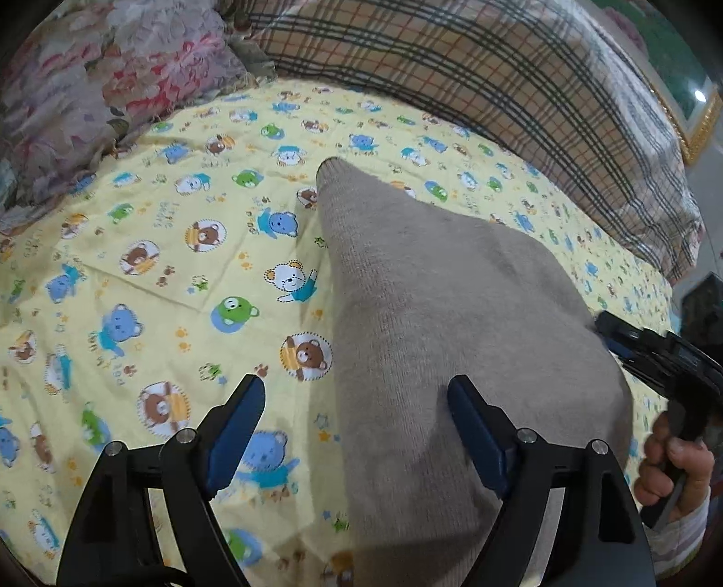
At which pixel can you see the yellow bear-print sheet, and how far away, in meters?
(169, 270), 0.172 meters

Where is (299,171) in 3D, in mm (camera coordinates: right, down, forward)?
(-65, -127, 269)

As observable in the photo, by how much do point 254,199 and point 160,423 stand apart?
0.198 metres

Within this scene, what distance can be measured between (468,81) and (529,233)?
10.49 inches

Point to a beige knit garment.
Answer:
(443, 325)

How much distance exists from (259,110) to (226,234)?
8.54 inches

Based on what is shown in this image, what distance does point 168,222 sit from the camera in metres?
0.190

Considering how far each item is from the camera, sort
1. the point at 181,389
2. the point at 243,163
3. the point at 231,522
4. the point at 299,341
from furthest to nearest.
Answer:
the point at 243,163 > the point at 299,341 > the point at 181,389 > the point at 231,522

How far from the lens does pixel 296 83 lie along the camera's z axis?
35.0cm

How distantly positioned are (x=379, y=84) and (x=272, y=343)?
432 millimetres

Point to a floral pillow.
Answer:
(100,87)

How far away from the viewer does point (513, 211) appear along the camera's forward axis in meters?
0.330

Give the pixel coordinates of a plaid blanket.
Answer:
(498, 74)

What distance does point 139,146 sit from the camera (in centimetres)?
21.6

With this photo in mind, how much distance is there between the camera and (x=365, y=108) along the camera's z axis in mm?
350

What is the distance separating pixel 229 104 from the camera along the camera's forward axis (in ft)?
0.933

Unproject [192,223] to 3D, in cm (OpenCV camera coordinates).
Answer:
(-14.1, -5.9, 19.8)

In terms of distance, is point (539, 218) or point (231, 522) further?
point (539, 218)

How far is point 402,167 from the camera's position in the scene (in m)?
0.313

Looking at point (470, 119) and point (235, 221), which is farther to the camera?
point (470, 119)

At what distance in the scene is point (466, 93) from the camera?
350mm
